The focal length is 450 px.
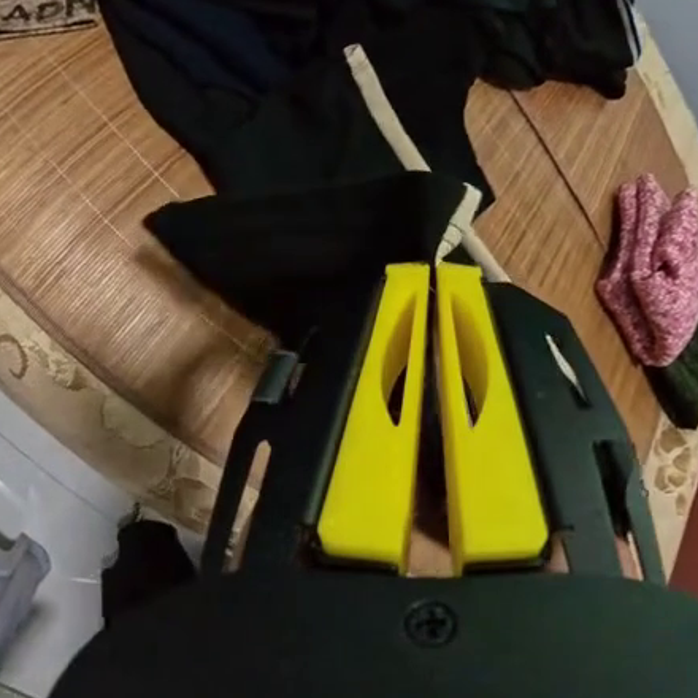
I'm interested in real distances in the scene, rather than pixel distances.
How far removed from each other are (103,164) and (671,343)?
1.043 metres

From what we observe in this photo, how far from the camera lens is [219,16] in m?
0.379

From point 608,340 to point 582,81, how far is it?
0.598 metres

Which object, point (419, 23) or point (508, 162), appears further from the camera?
point (508, 162)

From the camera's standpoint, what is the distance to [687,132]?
1145 mm

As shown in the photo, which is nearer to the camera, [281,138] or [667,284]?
[281,138]

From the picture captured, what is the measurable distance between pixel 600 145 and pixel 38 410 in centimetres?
111.6

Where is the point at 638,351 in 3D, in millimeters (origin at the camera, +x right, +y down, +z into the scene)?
(657, 25, 885)

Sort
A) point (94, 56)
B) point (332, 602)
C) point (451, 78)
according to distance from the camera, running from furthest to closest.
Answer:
point (451, 78)
point (94, 56)
point (332, 602)

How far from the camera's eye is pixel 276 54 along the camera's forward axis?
0.431 meters

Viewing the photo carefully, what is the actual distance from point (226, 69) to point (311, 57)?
9.7 cm

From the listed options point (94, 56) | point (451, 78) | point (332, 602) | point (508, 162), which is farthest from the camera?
point (508, 162)

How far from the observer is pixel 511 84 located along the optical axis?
658 millimetres

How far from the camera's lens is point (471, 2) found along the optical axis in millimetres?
395

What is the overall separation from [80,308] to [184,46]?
0.286 m

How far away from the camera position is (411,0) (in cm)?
37.3

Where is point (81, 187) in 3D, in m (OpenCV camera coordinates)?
(-0.276, -0.148, 0.395)

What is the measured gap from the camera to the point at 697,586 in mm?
864

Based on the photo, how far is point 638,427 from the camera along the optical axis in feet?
3.156

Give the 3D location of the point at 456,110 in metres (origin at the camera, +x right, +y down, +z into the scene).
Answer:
(0.142, -0.330, 0.548)

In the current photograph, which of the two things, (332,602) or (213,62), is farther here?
(213,62)

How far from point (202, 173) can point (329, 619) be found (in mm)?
485

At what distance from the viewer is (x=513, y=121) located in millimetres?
691
